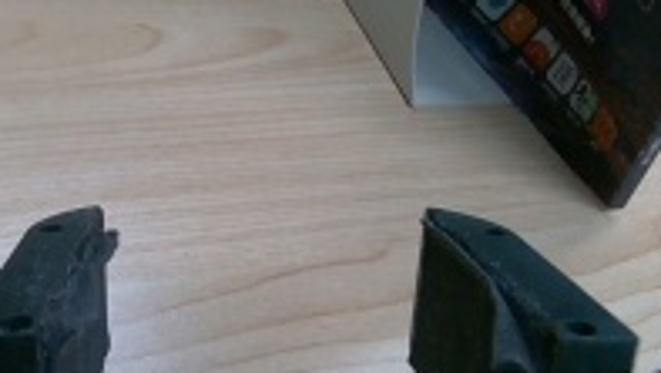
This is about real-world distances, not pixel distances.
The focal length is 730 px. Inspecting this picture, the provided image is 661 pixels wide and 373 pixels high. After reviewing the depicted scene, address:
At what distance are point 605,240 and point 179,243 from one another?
166mm

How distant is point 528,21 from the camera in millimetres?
314

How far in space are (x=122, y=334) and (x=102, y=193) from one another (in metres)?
0.04

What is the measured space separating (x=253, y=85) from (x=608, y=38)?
0.12 meters

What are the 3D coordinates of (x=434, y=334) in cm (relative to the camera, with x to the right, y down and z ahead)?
(1.3, 2.0, 10.0)

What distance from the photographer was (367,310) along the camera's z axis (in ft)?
0.71

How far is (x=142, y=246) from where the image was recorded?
192mm

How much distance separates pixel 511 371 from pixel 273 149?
16.4 cm

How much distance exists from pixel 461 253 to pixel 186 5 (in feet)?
0.63

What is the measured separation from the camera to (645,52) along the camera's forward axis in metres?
0.25

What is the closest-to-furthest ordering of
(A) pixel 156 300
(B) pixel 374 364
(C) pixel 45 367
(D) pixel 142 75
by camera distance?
1. (C) pixel 45 367
2. (A) pixel 156 300
3. (B) pixel 374 364
4. (D) pixel 142 75

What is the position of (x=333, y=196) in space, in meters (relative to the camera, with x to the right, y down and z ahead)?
(0.000, 0.003, 0.237)

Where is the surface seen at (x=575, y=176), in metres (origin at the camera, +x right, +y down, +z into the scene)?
(0.092, -0.003, 0.303)

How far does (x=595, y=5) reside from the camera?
10.88 inches

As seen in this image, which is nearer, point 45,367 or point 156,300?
point 45,367

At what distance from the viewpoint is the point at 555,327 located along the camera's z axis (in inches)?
3.03

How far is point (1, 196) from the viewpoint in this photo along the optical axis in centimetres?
18.1

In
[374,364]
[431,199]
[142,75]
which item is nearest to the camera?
[374,364]

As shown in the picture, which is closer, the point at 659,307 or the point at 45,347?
the point at 45,347

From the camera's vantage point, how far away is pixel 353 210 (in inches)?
9.37

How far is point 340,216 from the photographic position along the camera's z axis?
233 millimetres
